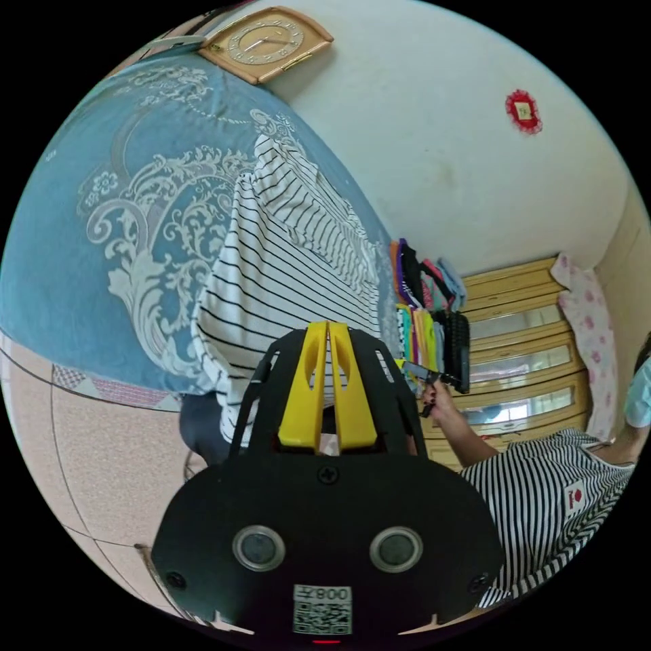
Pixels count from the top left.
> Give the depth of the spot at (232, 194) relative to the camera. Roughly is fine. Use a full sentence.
The spot at (232, 194) has a depth from the camera of 13 inches.
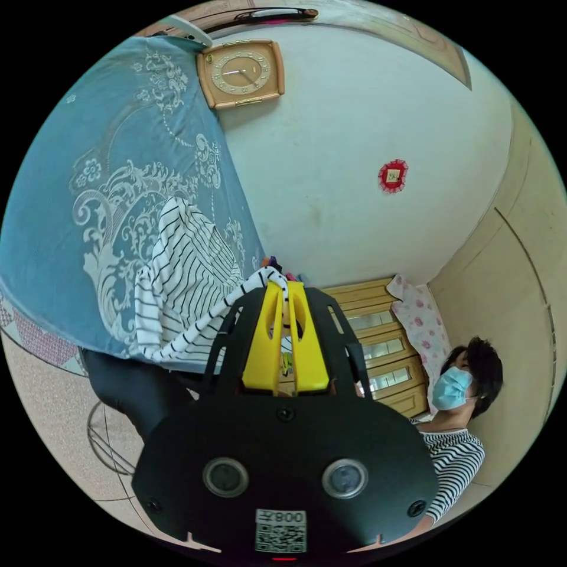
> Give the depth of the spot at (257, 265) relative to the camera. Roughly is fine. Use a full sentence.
The spot at (257, 265) has a depth from the camera of 61 inches.
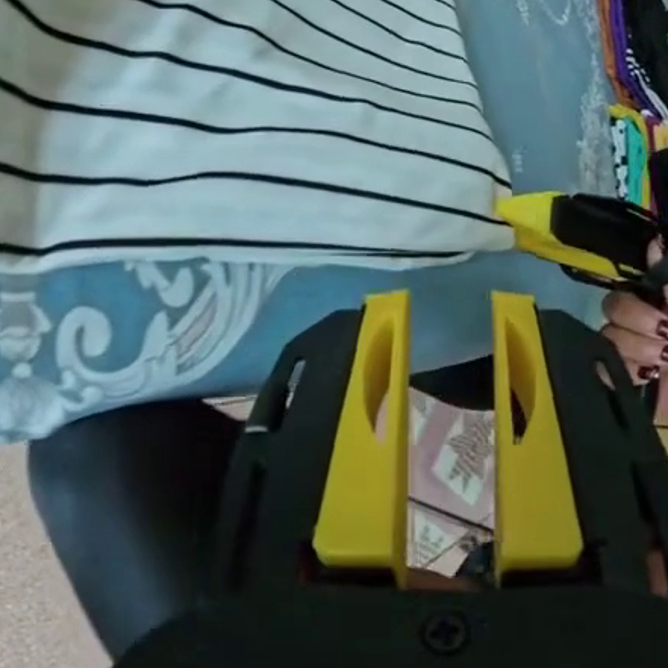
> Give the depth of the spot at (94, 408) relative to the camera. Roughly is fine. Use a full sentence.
The spot at (94, 408) has a depth from the camera of 8 inches.
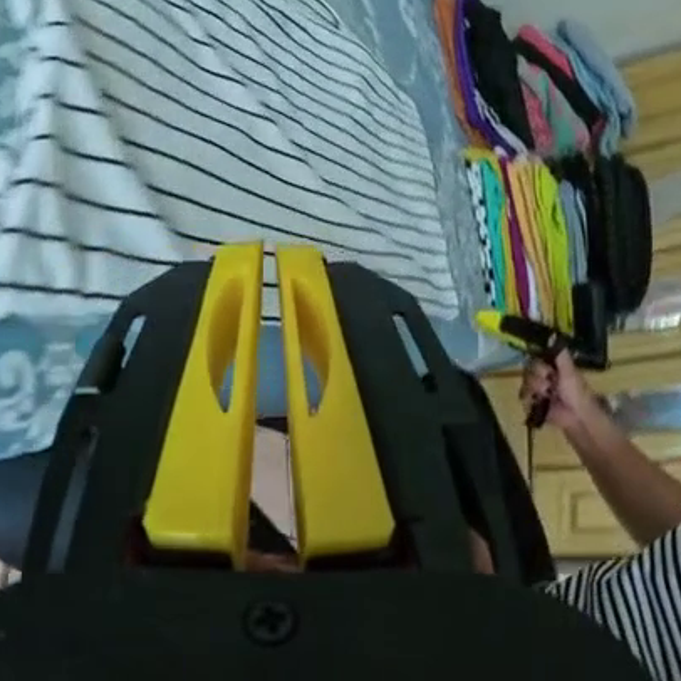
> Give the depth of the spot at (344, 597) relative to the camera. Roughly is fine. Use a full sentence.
The spot at (344, 597) has a depth from the camera of 2 inches.
